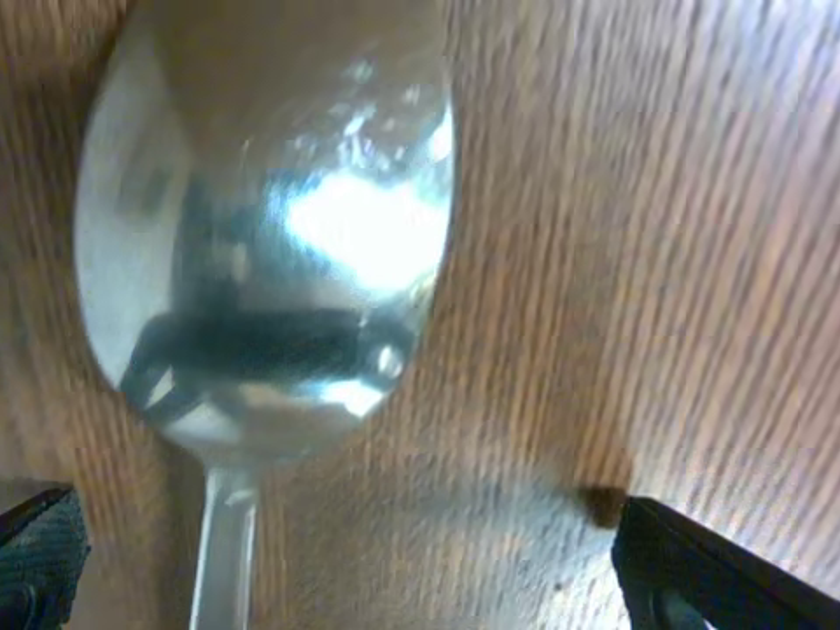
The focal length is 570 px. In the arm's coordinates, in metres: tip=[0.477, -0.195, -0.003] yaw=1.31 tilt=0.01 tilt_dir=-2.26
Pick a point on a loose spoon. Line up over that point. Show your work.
Loose spoon: at (263, 263)
Going straight down, the gripper lands at: (343, 511)
Offset right in the image ~ -0.009 m
Offset up in the image ~ 0.047 m
Image right, in the arm's axes = (cos(yaw), sin(yaw)) = (cos(1.31), sin(1.31)) = (0.258, 0.966)
Image up, in the arm's axes = (-sin(yaw), cos(yaw)) = (-0.966, 0.258)
Move = offset right * image right + offset up * image up = -0.009 * (0.258, 0.966) + 0.047 * (-0.966, 0.258) = (-0.048, 0.003) m
New position = tip + move = (0.477, -0.195) + (-0.048, 0.003) = (0.429, -0.192) m
Distance to move = sqrt((-0.048)**2 + 0.003**2) = 0.048 m
Lined up already (within 0.02 m)? 0.048 >= 0.02, so no
